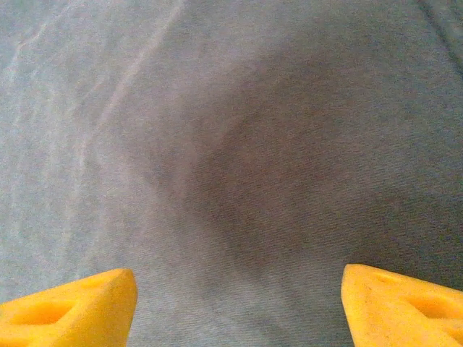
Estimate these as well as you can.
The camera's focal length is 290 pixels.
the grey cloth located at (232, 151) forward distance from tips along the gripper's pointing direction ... 46 millimetres
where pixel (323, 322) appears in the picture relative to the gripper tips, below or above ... below
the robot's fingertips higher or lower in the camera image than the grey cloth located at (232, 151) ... lower
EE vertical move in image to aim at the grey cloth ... up
